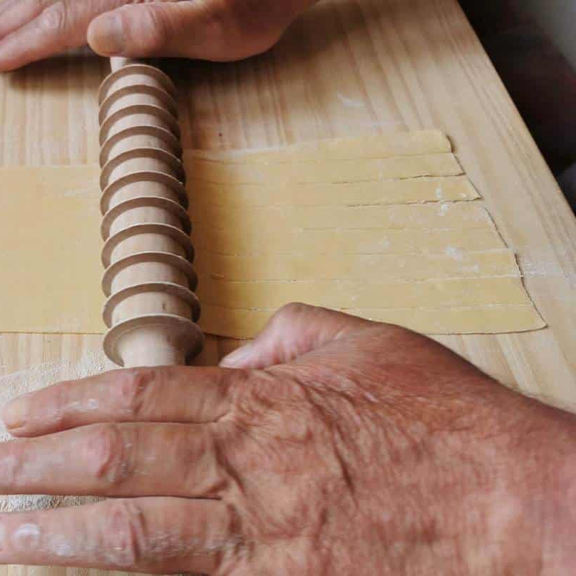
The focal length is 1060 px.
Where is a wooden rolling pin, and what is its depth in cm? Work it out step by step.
Location: (145, 221)
Opposite edges: (134, 60), (155, 365)
Size in the image = √((155 - 134)² + (365 - 60)²) = 306 px
True size ≈ 13.0 cm
Distance from the camera = focal length · true size / size in the image = 1060 · 13.0 / 306 = 45.0 cm
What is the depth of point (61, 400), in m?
0.38
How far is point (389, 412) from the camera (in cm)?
37.8
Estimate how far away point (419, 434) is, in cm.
37.3
